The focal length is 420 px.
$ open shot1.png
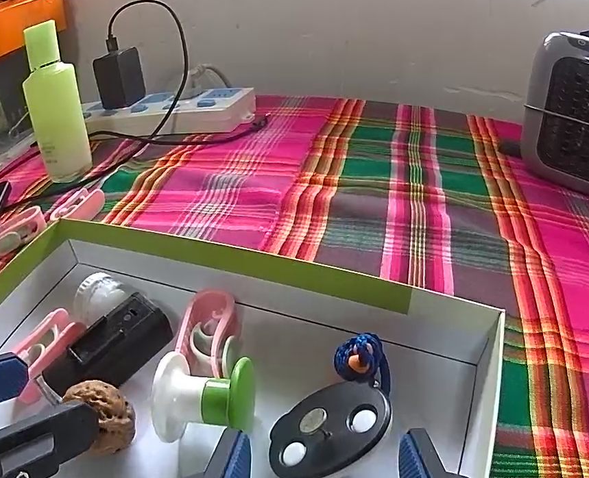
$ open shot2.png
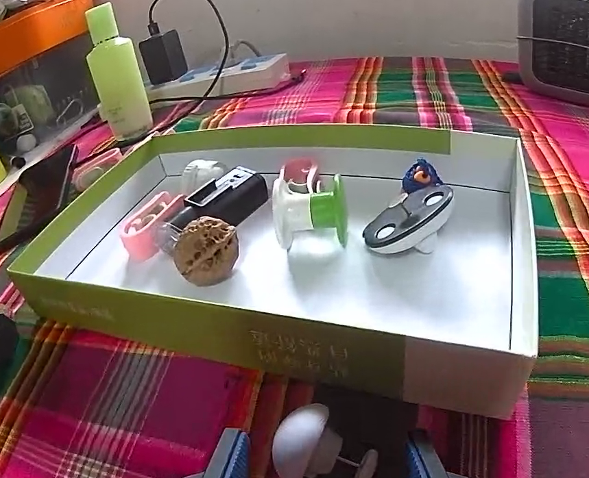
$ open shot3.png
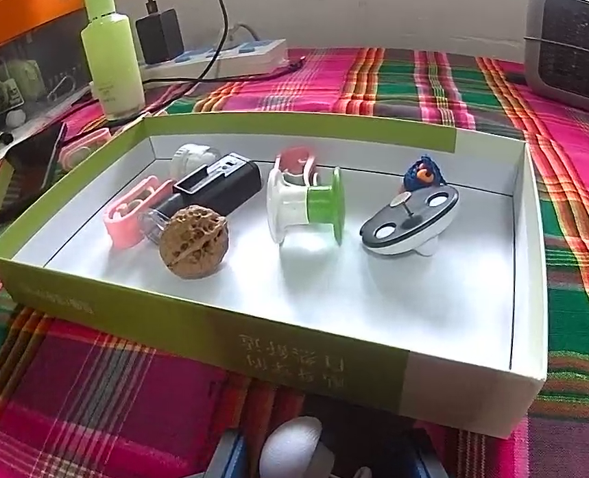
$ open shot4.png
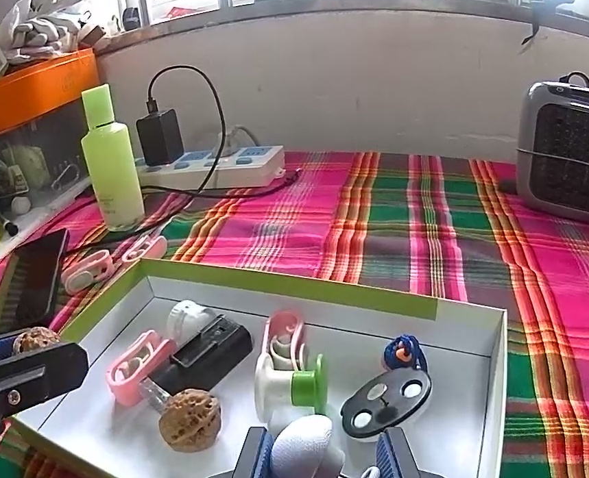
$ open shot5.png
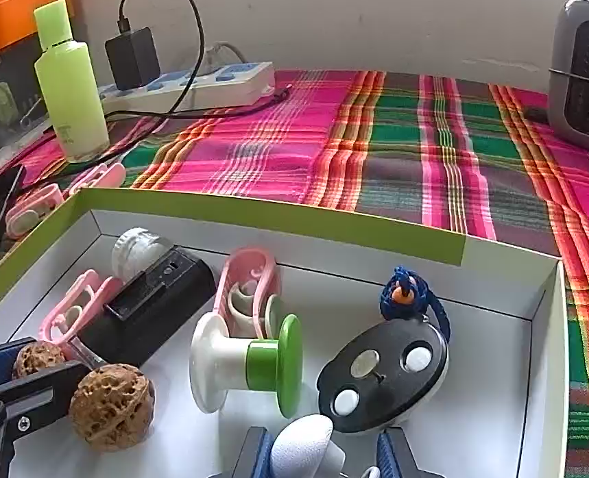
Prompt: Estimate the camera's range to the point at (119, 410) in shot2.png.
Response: ~5.9 in

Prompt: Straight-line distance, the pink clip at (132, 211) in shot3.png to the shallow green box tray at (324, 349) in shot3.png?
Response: ~5.5 in

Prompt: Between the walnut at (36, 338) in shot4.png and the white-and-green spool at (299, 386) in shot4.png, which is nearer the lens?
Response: the walnut

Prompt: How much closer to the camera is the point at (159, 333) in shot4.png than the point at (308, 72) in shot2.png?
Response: 9.0 in

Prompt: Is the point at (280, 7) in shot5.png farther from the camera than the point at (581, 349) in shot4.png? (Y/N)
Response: Y

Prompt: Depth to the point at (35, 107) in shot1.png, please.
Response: ~12.4 in

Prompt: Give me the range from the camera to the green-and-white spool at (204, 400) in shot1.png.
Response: ~5.2 in

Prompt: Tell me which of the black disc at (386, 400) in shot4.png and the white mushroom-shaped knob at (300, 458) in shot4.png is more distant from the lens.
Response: the black disc

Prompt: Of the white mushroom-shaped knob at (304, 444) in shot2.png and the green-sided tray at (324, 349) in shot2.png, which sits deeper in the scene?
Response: the green-sided tray

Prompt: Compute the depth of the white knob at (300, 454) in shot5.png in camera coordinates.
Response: ~3.8 in

